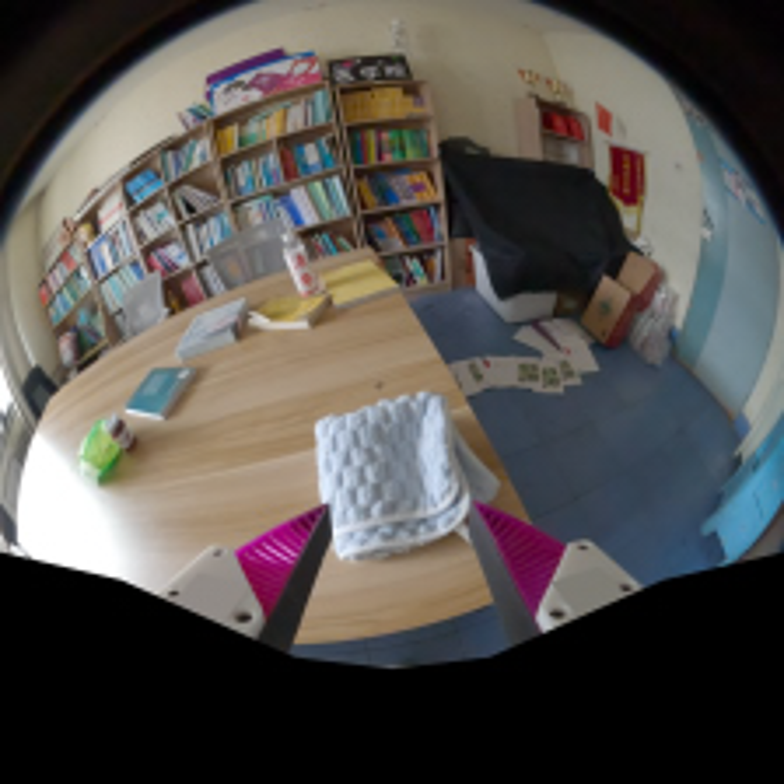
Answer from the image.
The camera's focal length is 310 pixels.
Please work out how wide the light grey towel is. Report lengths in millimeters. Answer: Approximately 193 millimetres
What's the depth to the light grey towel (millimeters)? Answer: Approximately 348 millimetres
